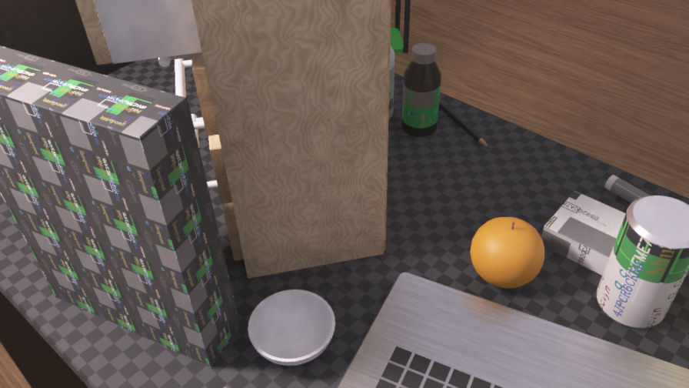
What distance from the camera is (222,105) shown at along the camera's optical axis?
1.734ft

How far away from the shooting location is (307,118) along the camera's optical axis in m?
0.556

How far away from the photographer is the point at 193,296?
1.743ft

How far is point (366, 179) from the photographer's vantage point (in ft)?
2.030

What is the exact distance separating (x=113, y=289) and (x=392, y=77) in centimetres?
45.5

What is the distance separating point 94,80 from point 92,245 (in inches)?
6.13

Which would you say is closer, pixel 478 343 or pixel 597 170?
pixel 478 343

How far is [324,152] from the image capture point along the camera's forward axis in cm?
58.5

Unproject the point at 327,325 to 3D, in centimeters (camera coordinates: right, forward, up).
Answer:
(-1.7, 61.0, -12.7)

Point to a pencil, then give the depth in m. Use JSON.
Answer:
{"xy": [462, 124], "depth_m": 0.859}

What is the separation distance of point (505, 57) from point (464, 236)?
179.2 cm

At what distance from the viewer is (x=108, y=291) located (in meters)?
0.592

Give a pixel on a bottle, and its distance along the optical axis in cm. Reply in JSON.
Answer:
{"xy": [421, 92], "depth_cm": 80.5}

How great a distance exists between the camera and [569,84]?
7.233ft

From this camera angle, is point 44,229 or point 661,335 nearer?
point 44,229

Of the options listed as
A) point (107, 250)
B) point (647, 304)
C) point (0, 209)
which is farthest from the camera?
point (0, 209)

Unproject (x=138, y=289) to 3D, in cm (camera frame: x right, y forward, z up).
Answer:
(-18.4, 56.0, -8.5)

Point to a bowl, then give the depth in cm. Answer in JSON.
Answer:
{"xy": [291, 327], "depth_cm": 62.3}

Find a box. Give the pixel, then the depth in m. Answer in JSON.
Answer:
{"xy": [584, 231], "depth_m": 0.673}

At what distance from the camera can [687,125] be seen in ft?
6.599

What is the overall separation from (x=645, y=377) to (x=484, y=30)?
6.986ft
